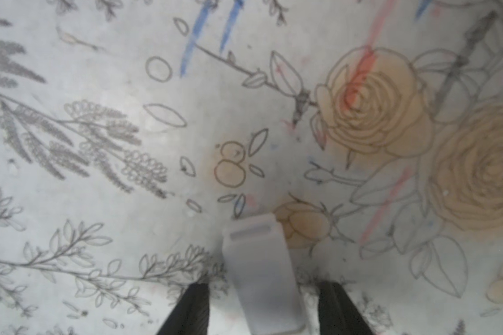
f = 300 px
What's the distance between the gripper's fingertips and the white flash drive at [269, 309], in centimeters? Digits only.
0.5
